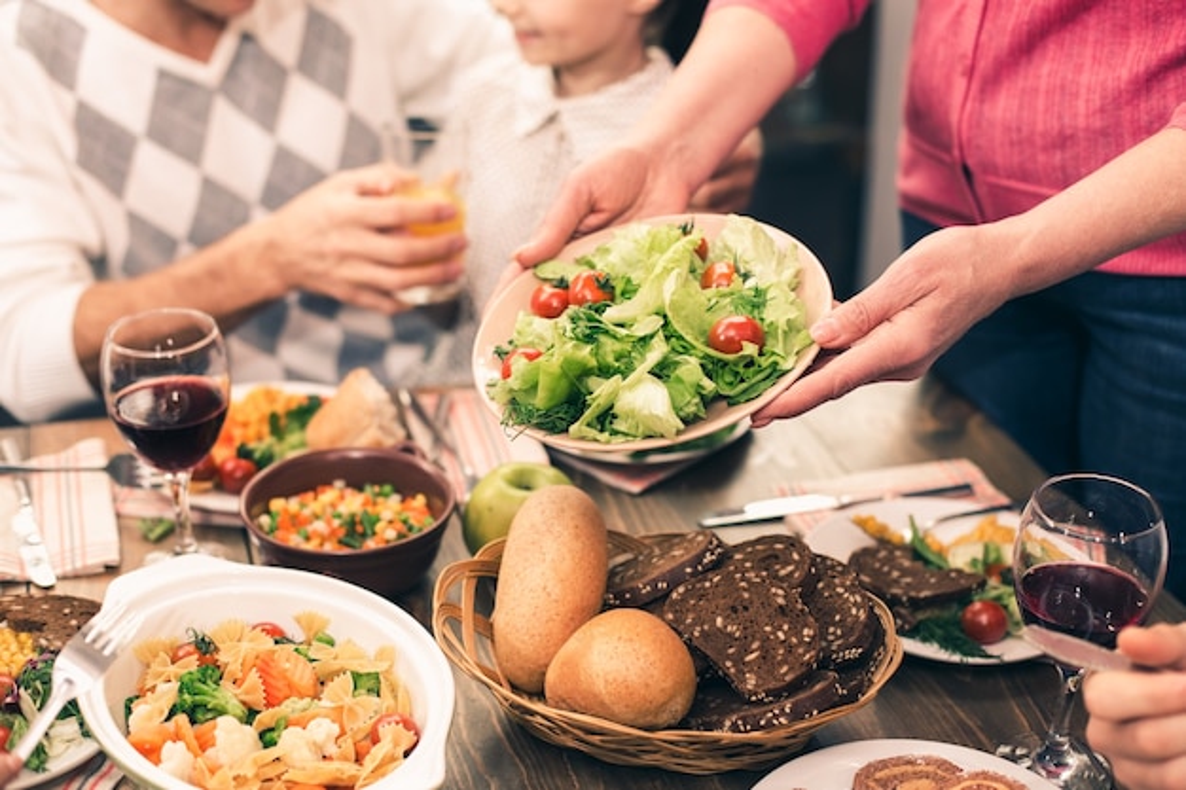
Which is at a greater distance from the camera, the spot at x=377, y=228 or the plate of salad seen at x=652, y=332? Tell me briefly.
That would be the spot at x=377, y=228.

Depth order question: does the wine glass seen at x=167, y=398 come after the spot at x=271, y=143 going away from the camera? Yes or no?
No.

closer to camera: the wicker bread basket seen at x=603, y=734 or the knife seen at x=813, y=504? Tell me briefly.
Going with the wicker bread basket.

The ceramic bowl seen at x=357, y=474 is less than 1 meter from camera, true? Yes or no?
No.

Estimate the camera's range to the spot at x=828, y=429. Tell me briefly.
I'd say 1.71 meters.

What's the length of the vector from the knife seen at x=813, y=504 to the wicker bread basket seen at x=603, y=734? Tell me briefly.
Around 0.37 meters, point to point.

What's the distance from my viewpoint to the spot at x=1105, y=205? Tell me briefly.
I'd say 1.42 meters.

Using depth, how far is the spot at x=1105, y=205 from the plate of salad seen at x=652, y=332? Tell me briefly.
~0.33 meters

